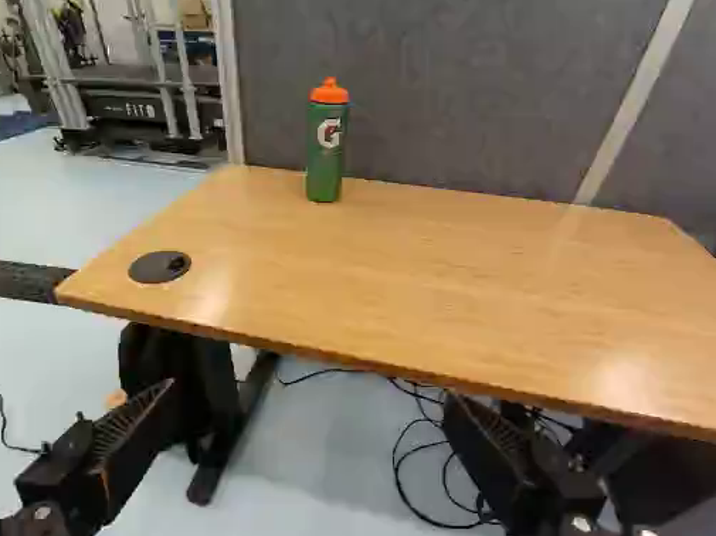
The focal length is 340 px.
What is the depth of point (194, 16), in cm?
461.2
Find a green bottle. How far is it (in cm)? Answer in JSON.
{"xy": [329, 101], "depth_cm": 61.2}
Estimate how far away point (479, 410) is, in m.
0.155
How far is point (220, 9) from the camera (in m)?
0.714
